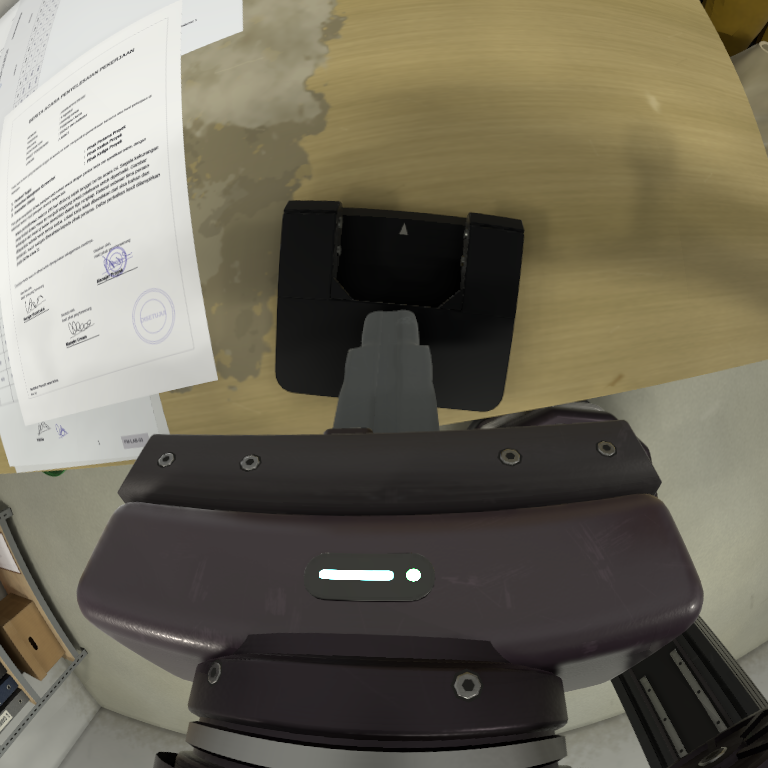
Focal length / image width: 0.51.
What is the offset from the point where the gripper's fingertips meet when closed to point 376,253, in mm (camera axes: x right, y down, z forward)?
(-7, -43, 23)

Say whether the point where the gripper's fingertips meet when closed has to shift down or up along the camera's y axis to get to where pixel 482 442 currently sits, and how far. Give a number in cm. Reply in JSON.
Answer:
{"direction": "down", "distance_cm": 3.3}

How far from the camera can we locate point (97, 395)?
0.725ft

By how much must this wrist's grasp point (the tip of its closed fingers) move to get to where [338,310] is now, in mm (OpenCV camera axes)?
(-23, -10, 2)

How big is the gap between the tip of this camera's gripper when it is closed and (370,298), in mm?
36

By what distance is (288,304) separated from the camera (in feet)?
0.542

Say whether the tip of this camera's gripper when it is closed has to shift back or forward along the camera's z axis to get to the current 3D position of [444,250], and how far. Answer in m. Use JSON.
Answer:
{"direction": "forward", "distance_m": 0.021}

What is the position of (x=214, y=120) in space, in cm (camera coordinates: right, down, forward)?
(-10.3, -16.0, 18.6)

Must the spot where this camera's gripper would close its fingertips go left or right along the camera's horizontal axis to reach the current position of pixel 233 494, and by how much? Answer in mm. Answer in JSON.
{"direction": "left", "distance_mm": 31}

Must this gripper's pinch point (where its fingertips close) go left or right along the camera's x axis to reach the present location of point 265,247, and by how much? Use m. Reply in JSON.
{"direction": "left", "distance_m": 0.068}

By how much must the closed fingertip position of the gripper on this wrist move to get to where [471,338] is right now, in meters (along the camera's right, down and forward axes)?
(0.034, 0.002, 0.002)

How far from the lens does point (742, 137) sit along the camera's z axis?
160 millimetres

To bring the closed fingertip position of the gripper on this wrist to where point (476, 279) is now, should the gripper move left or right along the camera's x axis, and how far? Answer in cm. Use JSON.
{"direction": "right", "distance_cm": 3.5}

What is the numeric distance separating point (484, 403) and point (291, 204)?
0.404 feet

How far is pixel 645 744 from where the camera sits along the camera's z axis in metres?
0.280

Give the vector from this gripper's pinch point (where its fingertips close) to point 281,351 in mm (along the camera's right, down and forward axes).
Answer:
(-49, 7, 9)

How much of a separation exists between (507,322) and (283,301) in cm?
9.7

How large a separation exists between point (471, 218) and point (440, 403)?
8.2 centimetres

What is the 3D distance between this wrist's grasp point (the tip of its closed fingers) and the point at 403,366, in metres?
0.045

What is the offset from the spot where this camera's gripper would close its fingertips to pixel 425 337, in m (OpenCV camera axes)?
(0.014, 0.002, 0.003)
